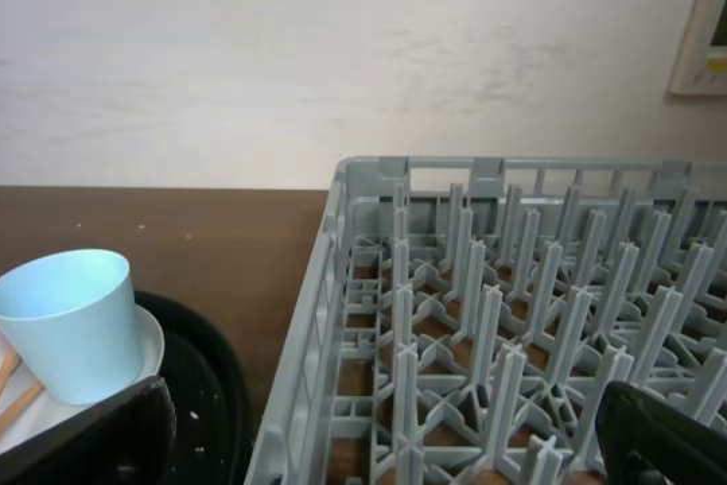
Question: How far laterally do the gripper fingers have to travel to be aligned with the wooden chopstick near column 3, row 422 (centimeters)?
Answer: 23.3 centimeters to the left

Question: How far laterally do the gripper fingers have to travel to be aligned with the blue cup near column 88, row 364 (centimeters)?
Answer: 18.3 centimeters to the left

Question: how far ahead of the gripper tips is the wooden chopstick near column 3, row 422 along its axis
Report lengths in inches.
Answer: 4.9 inches

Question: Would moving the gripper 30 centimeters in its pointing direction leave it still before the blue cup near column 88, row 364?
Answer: no

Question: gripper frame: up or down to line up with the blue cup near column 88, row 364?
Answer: down

